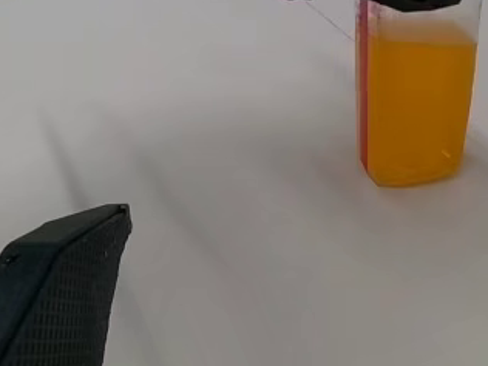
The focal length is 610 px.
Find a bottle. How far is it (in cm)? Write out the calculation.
Position in the image: (416, 57)
Endpoints: (359, 19), (477, 31)
Size in pixels = sqrt((477 - 359)^2 + (31 - 19)^2) = 119 px
Physical size ≈ 5.8 cm
Depth = focal length * physical size / size in pixels = 610 * 5.8 / 119 = 29.7 cm
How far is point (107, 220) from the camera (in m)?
0.093
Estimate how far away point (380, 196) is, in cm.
33.6
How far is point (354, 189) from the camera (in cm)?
34.2
